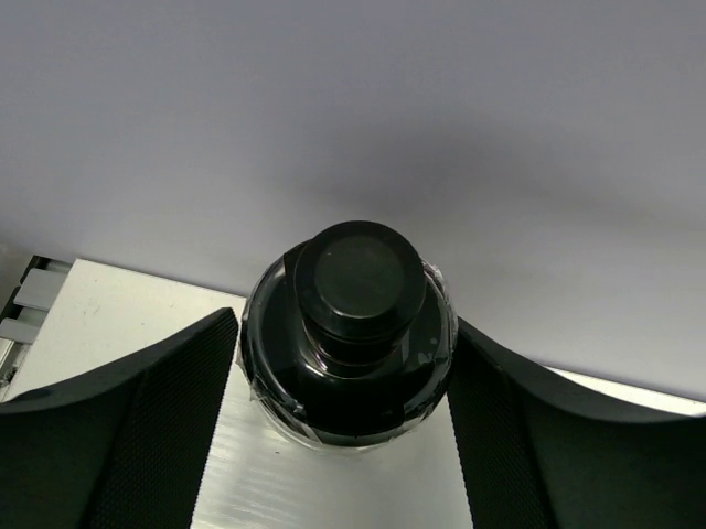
What's the camera depth reading for the spot at x=504, y=487? In centimeters, please. Round it.
Answer: 9 centimetres
What's the camera depth reading for the black-capped bottle @ x=364, y=276? In centimeters, please. Round it.
Answer: 8 centimetres
What's the camera depth reading for the spot at x=349, y=181? In centimeters, please. Round it.
Answer: 12 centimetres
What's the camera depth reading for the spot at x=376, y=94? In centimeters, please. Round it.
Answer: 9 centimetres
What's the camera depth reading for the spot at x=514, y=411? In centimeters, please. Round it.
Answer: 8 centimetres
What's the camera depth reading for the spot at x=591, y=278? In centimeters, please. Round it.
Answer: 13 centimetres
How far is the spot at x=450, y=175 from where the picture was taken? In centimeters, please. Round it.
Answer: 11 centimetres
What is the distance between the camera and the spot at x=560, y=277? In centimeters, please. Round it.
Answer: 14 centimetres
